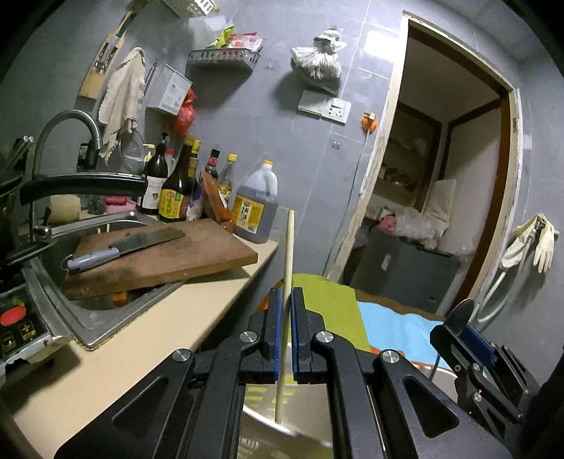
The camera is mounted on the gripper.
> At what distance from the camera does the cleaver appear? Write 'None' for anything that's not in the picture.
Around 36.5 cm.
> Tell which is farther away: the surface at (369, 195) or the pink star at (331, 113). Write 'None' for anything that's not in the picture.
None
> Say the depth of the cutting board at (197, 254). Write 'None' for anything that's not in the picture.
Around 37.7 cm.
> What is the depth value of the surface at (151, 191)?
Around 55.3 cm.
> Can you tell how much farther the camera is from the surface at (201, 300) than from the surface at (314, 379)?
Around 24.9 cm.
